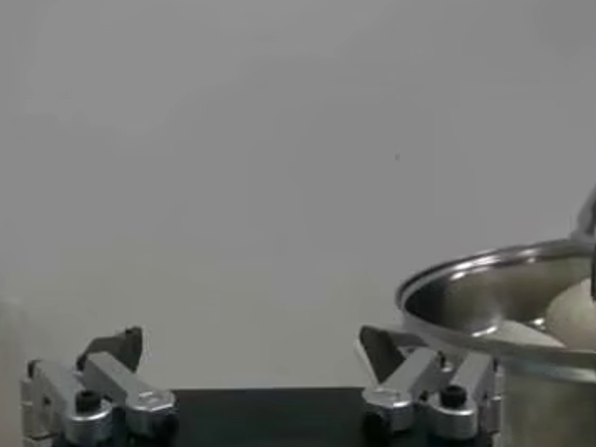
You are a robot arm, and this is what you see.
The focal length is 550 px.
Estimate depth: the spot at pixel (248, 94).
63.2cm from the camera.
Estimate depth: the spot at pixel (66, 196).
62.7cm from the camera.
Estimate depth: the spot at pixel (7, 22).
60.7cm from the camera.
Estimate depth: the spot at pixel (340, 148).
64.3cm from the camera.
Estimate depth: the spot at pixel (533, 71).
65.0cm from the camera.
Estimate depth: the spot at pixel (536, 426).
30.6cm from the camera.
